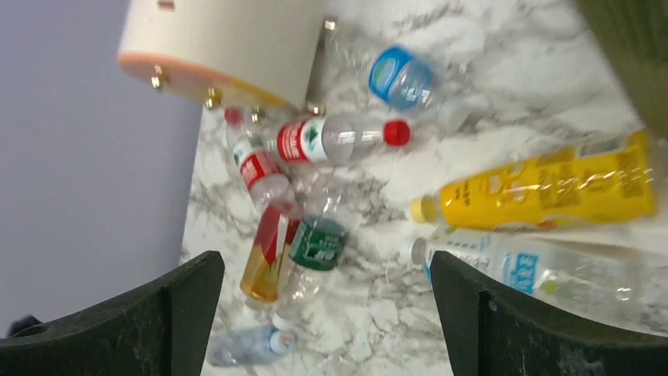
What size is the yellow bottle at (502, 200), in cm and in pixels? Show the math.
Real span ≈ 21.3 cm
Edges: (412, 218), (651, 172)
Apparent span = √((651 - 412)² + (218 - 172)²) = 243 px
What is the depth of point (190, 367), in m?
0.118
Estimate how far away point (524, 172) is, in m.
0.318
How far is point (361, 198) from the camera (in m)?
0.508
